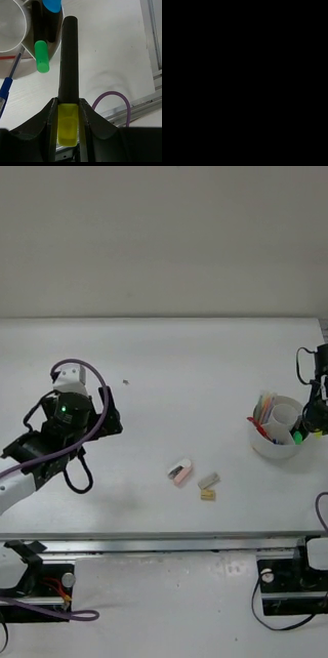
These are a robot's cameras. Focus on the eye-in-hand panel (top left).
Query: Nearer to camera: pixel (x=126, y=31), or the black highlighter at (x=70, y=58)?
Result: the black highlighter at (x=70, y=58)
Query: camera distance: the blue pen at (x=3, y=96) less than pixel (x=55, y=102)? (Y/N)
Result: N
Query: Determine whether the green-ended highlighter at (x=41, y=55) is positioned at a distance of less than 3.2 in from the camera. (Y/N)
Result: N
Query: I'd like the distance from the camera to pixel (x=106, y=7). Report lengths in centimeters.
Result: 29.3 cm
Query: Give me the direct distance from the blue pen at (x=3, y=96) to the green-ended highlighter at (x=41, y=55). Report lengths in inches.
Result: 2.6 in
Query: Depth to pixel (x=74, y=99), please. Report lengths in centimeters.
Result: 13.2 cm
